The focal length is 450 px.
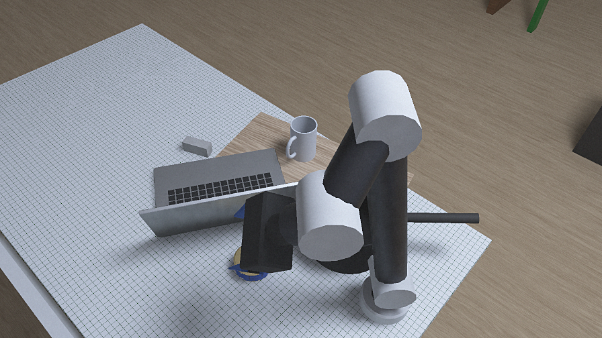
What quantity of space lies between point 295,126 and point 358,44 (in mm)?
1729

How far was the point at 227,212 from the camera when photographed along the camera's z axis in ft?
3.292

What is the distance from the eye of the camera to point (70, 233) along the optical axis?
42.18 inches

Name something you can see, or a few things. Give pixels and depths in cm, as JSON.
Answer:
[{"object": "laptop", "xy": [209, 185], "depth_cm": 116.2}, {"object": "block", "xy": [197, 146], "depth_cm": 122.9}, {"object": "mug", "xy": [302, 141], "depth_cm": 118.4}]

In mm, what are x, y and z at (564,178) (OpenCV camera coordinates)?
(1195, 44, 2063)

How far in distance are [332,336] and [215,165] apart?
0.542m

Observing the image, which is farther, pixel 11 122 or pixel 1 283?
pixel 1 283

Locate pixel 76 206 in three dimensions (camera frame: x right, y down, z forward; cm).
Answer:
(-55.5, 9.4, 112.4)

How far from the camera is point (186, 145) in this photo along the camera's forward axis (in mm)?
1244

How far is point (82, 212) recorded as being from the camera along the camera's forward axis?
3.653ft

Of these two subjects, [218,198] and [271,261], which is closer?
[271,261]

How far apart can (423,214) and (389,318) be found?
0.751 ft

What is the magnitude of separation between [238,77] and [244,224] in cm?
193.9

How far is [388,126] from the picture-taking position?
53.7cm

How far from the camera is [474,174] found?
2068 millimetres

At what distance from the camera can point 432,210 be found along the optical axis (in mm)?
1141

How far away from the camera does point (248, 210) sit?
704 mm

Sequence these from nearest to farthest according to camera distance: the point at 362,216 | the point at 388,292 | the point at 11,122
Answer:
1. the point at 388,292
2. the point at 362,216
3. the point at 11,122
